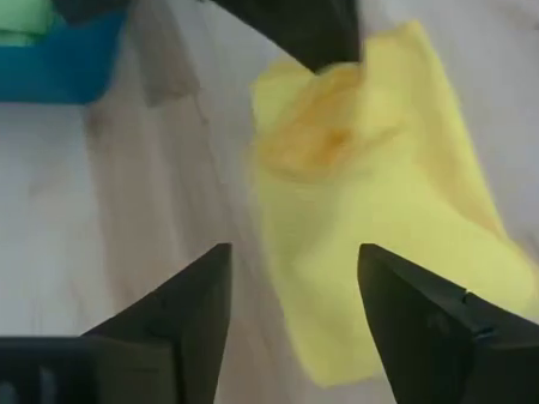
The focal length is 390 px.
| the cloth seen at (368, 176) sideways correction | 4.4 cm to the right. |
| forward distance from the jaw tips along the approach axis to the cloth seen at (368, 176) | 8.9 cm. |
